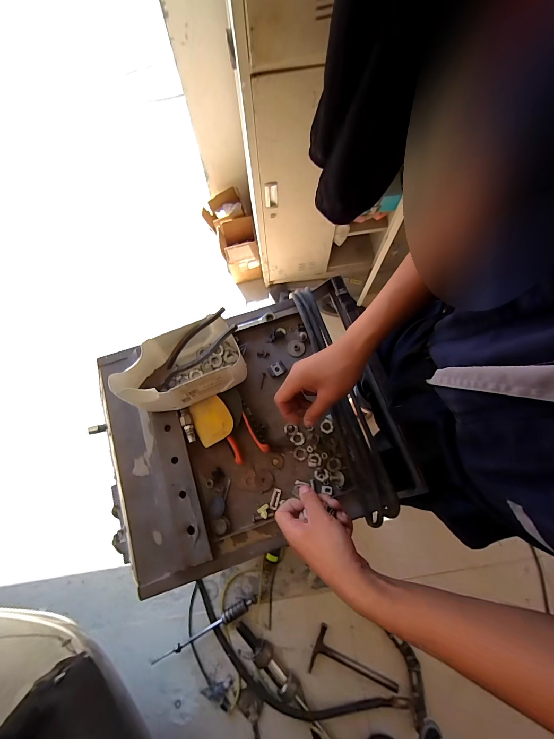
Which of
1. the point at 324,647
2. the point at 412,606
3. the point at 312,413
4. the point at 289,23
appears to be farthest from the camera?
the point at 324,647

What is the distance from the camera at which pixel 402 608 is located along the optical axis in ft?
0.915

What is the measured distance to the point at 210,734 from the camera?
1.074 metres

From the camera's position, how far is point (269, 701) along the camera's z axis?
1.082 metres

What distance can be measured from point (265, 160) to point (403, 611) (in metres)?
1.106

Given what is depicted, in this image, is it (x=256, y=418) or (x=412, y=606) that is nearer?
(x=412, y=606)

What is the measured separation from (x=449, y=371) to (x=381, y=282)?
142.1 centimetres

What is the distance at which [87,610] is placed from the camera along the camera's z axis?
1.210m

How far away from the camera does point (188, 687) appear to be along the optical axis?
44.78 inches

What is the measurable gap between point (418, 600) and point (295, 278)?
1.451 m

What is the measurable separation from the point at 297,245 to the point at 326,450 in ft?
3.593

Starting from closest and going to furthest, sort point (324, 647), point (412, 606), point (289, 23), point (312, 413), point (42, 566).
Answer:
point (412, 606)
point (312, 413)
point (289, 23)
point (324, 647)
point (42, 566)

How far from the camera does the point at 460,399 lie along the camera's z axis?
24.4 cm

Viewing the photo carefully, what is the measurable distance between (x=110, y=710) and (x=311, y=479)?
0.929m

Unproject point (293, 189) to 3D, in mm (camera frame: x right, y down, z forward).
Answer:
(56, -623, 1038)

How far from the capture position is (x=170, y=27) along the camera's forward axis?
99.4 centimetres

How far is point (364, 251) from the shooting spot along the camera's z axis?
4.883ft

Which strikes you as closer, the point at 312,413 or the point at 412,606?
the point at 412,606

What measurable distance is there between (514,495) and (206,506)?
1.236 ft

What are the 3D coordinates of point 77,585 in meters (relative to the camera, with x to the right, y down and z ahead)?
(-0.828, 0.897, 1.244)

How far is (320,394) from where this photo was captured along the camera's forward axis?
0.365 meters

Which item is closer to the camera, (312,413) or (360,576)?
(360,576)

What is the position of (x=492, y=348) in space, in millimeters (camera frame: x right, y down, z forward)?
(158, -15, 220)
